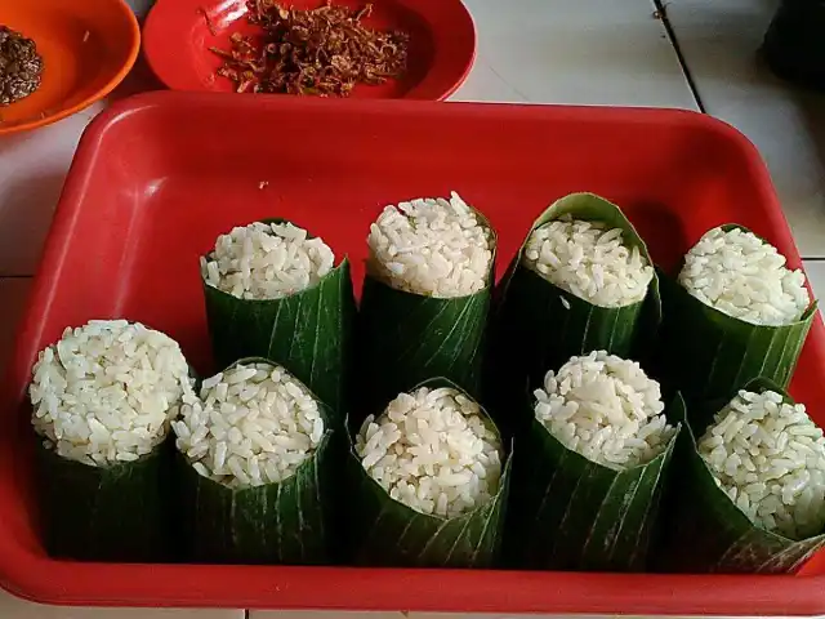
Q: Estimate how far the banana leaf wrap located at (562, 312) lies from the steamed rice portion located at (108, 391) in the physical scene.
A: About 0.170 m apart.
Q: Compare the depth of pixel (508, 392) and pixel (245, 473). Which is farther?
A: Pixel (508, 392) is farther.
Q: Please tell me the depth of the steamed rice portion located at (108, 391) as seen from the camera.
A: About 0.476 m from the camera.
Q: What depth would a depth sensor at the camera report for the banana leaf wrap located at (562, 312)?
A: It's roughly 0.527 m from the lens.
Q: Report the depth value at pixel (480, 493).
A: About 0.472 m.
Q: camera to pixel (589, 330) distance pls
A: The depth is 0.524 m.
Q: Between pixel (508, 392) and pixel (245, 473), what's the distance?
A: Just about 0.136 m.
